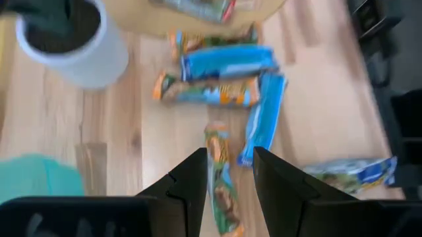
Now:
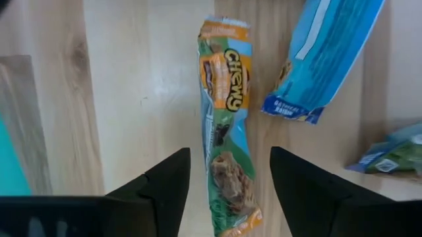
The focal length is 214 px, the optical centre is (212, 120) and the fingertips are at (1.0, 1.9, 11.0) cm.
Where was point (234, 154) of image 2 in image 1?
[225, 185]
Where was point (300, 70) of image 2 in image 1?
[251, 142]
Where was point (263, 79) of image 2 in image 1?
[235, 150]
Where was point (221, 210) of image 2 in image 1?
[221, 219]
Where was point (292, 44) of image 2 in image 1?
[246, 132]
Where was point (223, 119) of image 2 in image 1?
[219, 167]
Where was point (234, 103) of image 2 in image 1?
[223, 159]
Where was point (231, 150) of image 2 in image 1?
[224, 183]
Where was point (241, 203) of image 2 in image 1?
[231, 212]
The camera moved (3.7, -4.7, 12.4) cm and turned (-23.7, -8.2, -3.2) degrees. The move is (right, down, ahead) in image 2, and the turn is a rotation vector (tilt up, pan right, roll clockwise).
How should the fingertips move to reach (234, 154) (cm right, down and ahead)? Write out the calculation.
Match in image 1: (225, 185)
Lens distortion: small
Without the rotation = (225, 185) rotated by (23.7, 8.2, 3.2) degrees = (254, 96)
Disparity in y = 96 - 154 = -58 px
Pixels from centre = 96 - 120 = -24 px
Depth = (focal length * move down - pixels from centre * move ahead) / disparity = (214 * (-4.7) - (-24) * 12.4) / (-58) = (-1005.8 - (-297.6)) / (-58) = -708.2 / (-58) = 12.2 cm
Right of the camera = (x - centre x) * depth / focal length = (234 - 212) * 12.2 / 214 = 1.3 cm
Down from the camera = (y - centre y) * depth / focal length = (154 - 120) * 12.2 / 214 = 1.9 cm
From the fingertips = (right, down, depth) - fingertips = (1.3, 1.9, 12.2) - (1.0, 1.9, 11.0) = (0.3, 0.0, 1.2) cm
Between the fingers? maybe
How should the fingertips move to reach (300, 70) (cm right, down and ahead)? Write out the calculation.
Match in image 1: (251, 142)
Lens distortion: small, but the shift is too small to rely on once the turn is undone
Depth: about 11.6 cm
Right of the camera = (x - centre x) * depth / focal length = (300 - 212) * 11.6 / 214 = 4.8 cm
Down from the camera = (y - centre y) * depth / focal length = (70 - 120) * 11.6 / 214 = -2.7 cm
From the fingertips = (right, down, depth) - fingertips = (4.8, -2.7, 11.6) - (1.0, 1.9, 11.0) = (3.8, -4.6, 0.6) cm
Between the fingers? no
